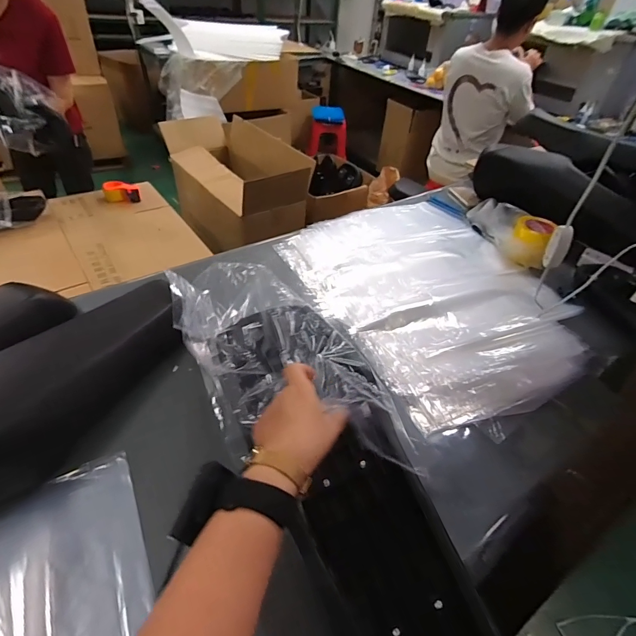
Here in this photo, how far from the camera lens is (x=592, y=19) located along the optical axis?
6.652 ft

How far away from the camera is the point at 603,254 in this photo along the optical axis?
101.6 centimetres

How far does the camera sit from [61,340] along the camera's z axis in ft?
1.894

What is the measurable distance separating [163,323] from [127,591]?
0.390 metres

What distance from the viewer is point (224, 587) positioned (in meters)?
0.264

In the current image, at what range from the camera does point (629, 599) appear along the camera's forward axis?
116.4cm

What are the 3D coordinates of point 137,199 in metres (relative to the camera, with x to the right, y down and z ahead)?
(-0.741, -0.488, 1.542)

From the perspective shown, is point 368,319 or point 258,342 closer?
point 258,342

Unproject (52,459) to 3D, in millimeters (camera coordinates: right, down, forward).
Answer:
(-373, 199, 528)

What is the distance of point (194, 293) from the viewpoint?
71.9cm

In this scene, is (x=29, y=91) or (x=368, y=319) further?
(x=29, y=91)

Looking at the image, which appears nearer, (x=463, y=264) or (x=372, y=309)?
(x=372, y=309)

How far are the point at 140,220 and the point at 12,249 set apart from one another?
42.4 cm

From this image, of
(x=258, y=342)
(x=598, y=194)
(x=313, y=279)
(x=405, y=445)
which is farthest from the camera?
(x=598, y=194)

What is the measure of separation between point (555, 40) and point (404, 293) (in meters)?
2.294

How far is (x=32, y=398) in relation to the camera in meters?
0.531

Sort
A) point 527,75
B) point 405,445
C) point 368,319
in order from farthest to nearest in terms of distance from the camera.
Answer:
point 527,75, point 368,319, point 405,445

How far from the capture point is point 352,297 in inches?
33.56

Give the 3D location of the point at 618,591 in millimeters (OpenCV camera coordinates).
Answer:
(942, 857, 1178)

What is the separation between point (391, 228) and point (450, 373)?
1.907 feet

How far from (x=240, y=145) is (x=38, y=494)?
2.012 meters

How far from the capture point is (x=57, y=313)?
68.6 cm

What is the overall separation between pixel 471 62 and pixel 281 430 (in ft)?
6.665
